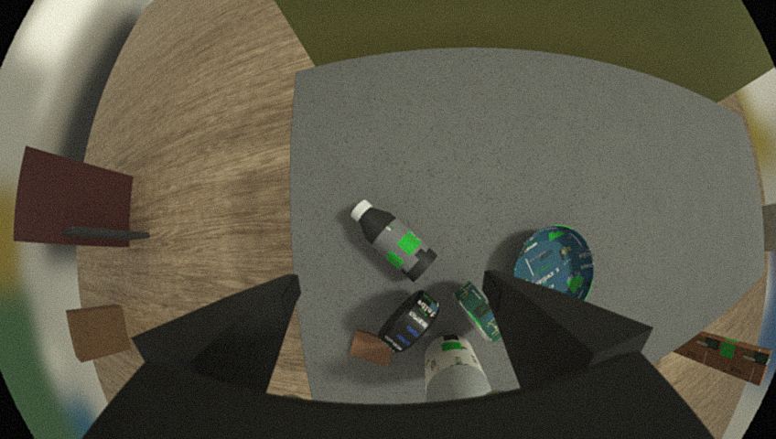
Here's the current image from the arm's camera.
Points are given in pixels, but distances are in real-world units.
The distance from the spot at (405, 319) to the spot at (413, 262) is 7 cm.
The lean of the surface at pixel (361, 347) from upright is 90 degrees.
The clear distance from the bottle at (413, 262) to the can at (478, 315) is 5 cm.
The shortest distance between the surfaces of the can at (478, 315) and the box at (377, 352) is 10 cm.
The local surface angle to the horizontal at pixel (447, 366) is 90 degrees.
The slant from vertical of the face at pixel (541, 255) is 90 degrees.
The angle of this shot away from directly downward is 9 degrees.
